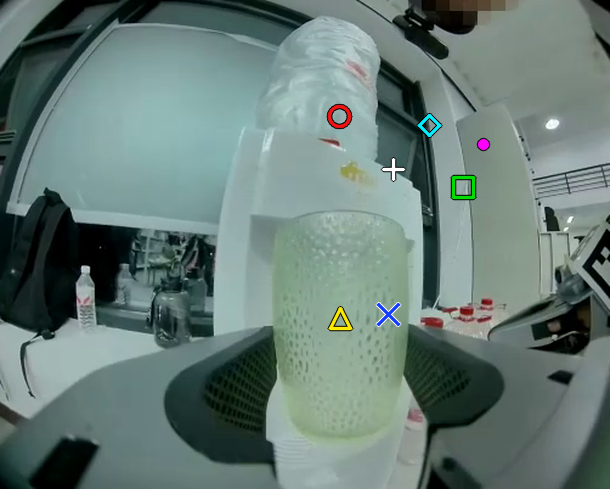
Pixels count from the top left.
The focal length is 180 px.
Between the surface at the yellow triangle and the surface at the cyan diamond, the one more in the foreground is the surface at the yellow triangle.
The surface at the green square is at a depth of 931 millimetres.
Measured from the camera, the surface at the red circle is 245 millimetres away.
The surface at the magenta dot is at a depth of 776 millimetres.
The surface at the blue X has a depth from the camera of 55 millimetres.
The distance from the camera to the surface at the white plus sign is 1238 millimetres.
